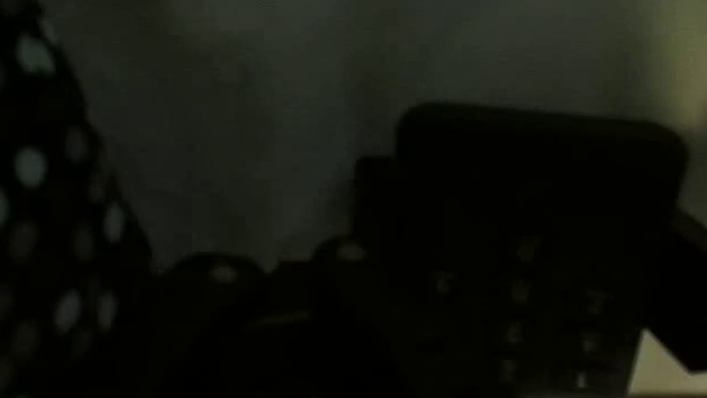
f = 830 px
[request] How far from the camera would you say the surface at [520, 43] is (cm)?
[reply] Approximately 15.5 centimeters.
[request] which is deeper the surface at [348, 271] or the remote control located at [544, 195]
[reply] The remote control located at [544, 195] is deeper.
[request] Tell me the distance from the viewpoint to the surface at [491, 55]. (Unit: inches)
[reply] Estimated at 6.2 inches.
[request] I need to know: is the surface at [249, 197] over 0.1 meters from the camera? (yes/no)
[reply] Yes
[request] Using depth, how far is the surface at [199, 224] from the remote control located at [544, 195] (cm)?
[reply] They're about 7.5 centimeters apart.
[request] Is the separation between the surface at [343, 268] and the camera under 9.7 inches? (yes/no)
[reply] Yes
